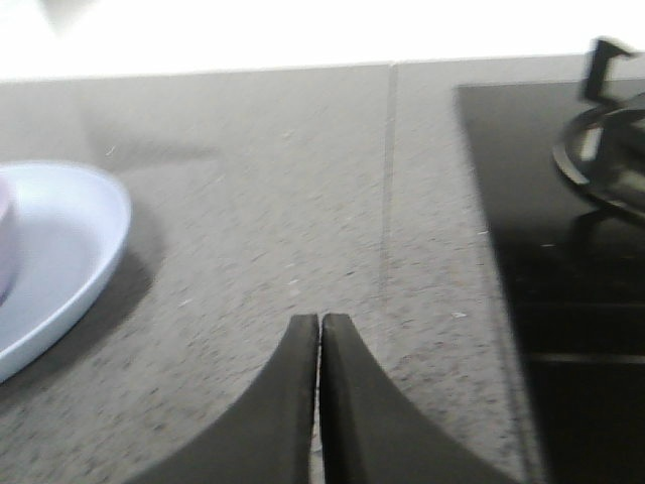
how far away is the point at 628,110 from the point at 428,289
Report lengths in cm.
~17cm
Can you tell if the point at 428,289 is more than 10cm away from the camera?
yep
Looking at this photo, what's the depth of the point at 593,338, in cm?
21cm.
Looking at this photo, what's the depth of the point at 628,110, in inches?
12in.
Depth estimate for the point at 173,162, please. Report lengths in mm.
397mm from the camera.
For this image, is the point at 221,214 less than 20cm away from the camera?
nope
